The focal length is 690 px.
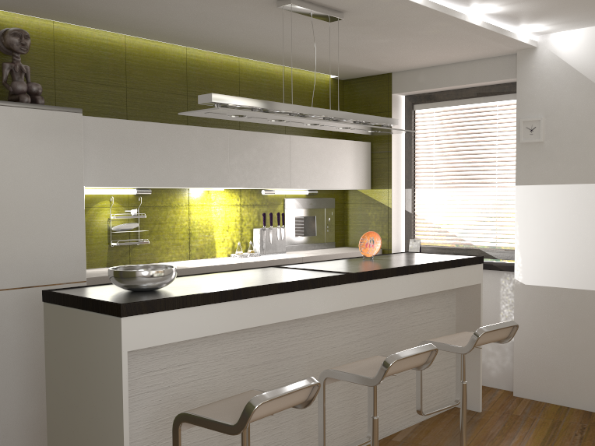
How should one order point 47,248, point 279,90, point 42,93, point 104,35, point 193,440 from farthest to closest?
point 279,90, point 104,35, point 42,93, point 47,248, point 193,440

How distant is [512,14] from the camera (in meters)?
4.52

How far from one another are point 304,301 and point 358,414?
1.09 meters

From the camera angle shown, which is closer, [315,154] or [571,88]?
[571,88]

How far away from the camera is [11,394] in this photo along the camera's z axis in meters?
3.84

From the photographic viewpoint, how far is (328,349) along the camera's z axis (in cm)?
401

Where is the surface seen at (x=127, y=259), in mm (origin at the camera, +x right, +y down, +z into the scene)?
(-1194, 258, 4893)

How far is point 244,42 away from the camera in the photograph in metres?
4.97

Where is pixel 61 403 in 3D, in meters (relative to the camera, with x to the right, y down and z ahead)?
(-1.06, 0.82, 3.15)

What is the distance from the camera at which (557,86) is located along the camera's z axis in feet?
16.5

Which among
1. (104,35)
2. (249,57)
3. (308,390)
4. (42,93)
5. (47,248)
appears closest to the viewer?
(308,390)

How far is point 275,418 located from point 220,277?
2.67ft

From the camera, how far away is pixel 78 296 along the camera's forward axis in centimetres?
301

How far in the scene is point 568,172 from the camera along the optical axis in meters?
4.97

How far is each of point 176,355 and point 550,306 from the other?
308 centimetres

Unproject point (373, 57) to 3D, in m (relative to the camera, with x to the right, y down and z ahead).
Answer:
(0.60, -1.31, 5.48)

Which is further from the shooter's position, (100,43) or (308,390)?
(100,43)

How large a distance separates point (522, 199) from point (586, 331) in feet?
3.53

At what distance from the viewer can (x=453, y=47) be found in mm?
5133

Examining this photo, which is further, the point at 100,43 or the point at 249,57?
the point at 249,57

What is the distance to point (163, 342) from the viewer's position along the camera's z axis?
9.61ft

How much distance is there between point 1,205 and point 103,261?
42.0 inches

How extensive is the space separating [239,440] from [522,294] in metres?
2.72
